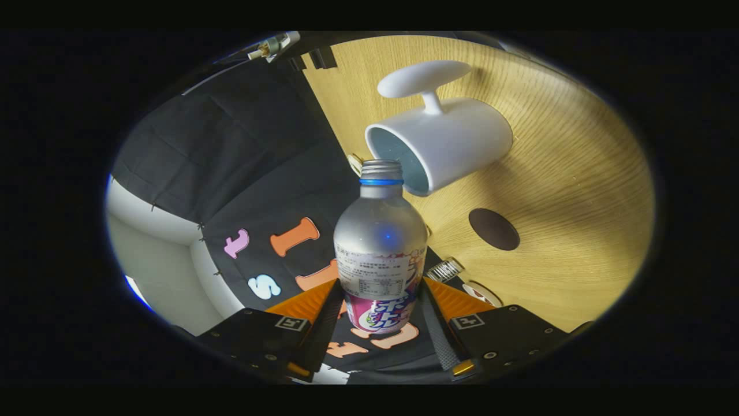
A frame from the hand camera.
From the lens, the bottle at [381, 248] is about 4.0 inches away.
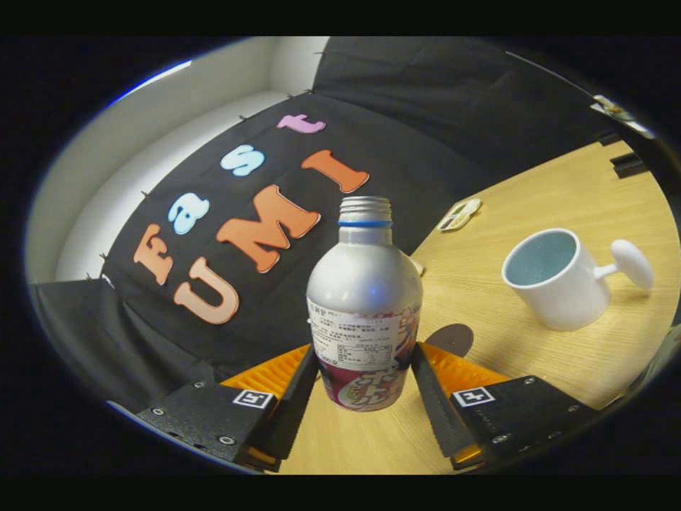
From the lens, the wooden table at [502, 356] is about 6.1 inches away.
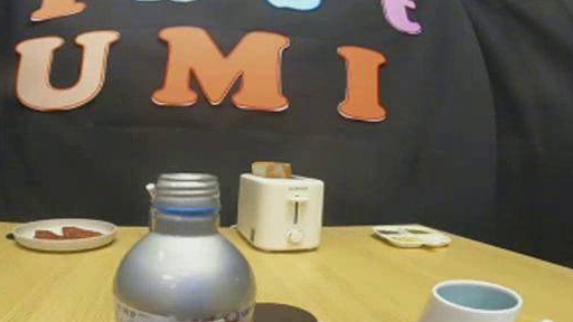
From the lens, the bottle at [184, 310] is about 5.2 inches away.
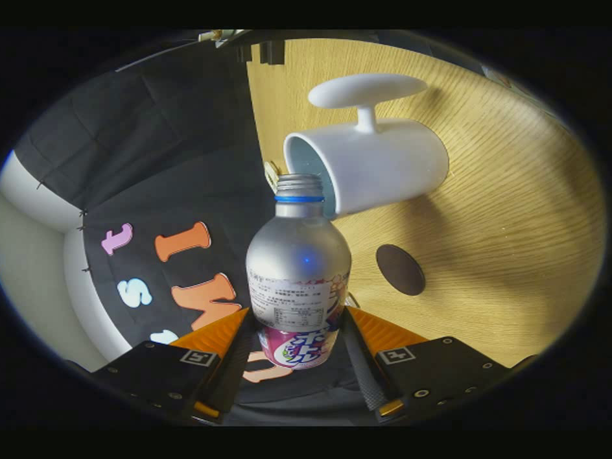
From the lens, the white cup at [370, 163] is about 3.5 inches away.
